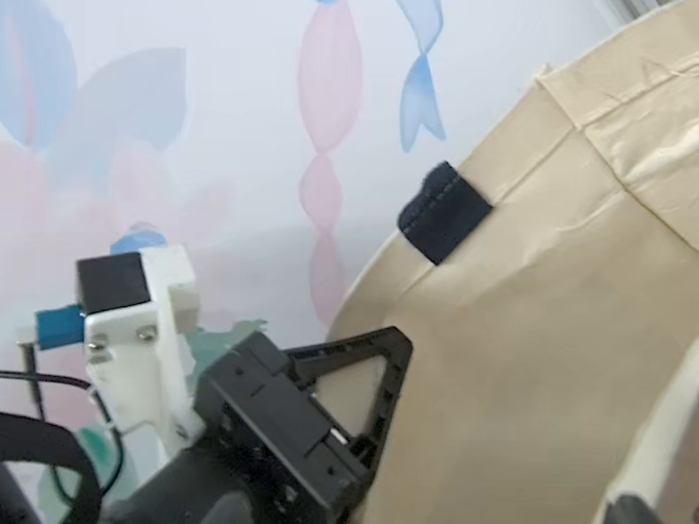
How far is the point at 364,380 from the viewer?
0.880 ft

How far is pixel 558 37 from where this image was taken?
0.421 meters

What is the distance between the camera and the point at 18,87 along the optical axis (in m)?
0.359

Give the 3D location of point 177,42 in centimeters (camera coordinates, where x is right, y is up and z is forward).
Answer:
(-9.3, 11.5, 36.4)

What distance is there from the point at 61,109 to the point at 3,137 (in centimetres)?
3.1

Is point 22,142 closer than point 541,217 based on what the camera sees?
No

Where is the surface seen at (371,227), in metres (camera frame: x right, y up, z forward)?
(0.015, 0.022, 0.400)

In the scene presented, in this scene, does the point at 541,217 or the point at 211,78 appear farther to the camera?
the point at 211,78

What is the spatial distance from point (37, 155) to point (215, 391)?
198 millimetres

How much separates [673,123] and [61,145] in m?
0.307

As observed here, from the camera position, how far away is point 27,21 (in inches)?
13.89

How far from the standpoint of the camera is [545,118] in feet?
0.894

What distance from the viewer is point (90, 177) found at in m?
0.370

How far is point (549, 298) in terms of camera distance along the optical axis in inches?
11.21

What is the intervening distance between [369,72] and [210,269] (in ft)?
0.466

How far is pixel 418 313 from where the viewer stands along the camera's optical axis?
0.973 feet

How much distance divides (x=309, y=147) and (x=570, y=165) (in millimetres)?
168

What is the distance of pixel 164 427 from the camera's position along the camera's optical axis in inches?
10.63

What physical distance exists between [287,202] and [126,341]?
13.3 centimetres

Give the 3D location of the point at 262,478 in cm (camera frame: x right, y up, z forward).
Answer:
(-2.7, -6.6, 23.7)
